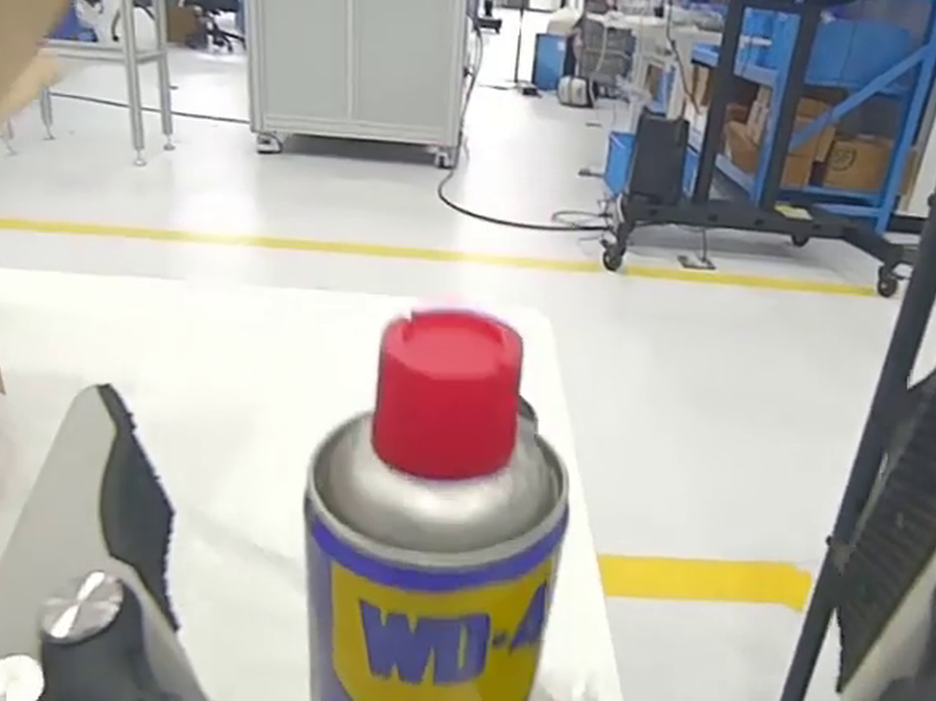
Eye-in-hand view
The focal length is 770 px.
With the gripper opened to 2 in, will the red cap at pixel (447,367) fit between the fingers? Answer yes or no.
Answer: yes
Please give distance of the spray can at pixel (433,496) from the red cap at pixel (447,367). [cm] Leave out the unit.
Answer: 2.8
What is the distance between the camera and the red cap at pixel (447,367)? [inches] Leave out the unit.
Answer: 6.3
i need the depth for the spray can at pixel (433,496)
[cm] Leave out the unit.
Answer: 16.3
